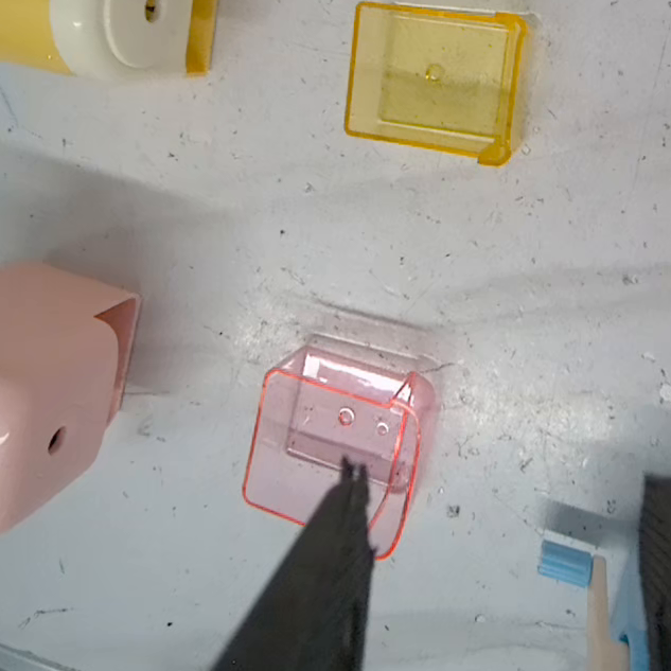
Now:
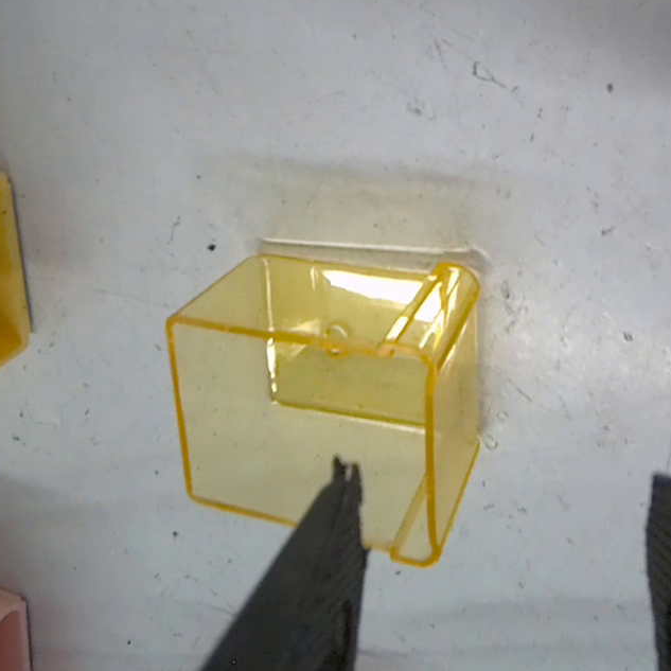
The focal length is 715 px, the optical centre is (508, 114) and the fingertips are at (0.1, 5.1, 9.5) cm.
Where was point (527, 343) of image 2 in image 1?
[558, 77]
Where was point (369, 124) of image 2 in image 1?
out of view
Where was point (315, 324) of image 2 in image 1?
[419, 66]
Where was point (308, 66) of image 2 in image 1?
out of view
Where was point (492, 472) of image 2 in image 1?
[524, 172]
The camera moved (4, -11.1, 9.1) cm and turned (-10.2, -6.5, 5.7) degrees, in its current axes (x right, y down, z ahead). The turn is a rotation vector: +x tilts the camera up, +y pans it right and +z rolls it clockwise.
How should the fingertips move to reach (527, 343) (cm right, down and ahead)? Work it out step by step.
Same point in image 1: (558, 77)
Lens distortion: small
Without the rotation = (558, 77) rotated by (10.2, 6.5, -5.7) degrees = (632, -64)
Shift in y = -64 - 343 = -407 px
Pixels from centre = -64 - 114 = -178 px
Depth = (focal length * move down - pixels from centre * move ahead) / shift = (715 * (-11.1) - (-178) * 9.1) / (-407) = (-7936.5 - (-1619.8)) / (-407) = -6316.7 / (-407) = 15.5 cm
Right of the camera ≈ 0.4 cm
Down from the camera ≈ 4.6 cm
From the fingertips = (right, down, depth) - fingertips = (0.4, 4.6, 15.5) - (0.1, 5.1, 9.5) = (0.3, -0.5, 6.0) cm
Between the fingers? no
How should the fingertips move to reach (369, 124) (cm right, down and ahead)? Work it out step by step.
Same point in image 1: out of view, so can't triangulate
Estimated depth ≈ 15.7 cm
Right of the camera = (x - centre x) * depth / focal length = (369 - 508) * 15.7 / 715 = -3.1 cm
Down from the camera = (y - centre y) * depth / focal length = (124 - 114) * 15.7 / 715 = 0.2 cm
From the fingertips = (right, down, depth) - fingertips = (-3.1, 0.2, 15.7) - (0.1, 5.1, 9.5) = (-3.2, -4.9, 6.2) cm
Between the fingers? no
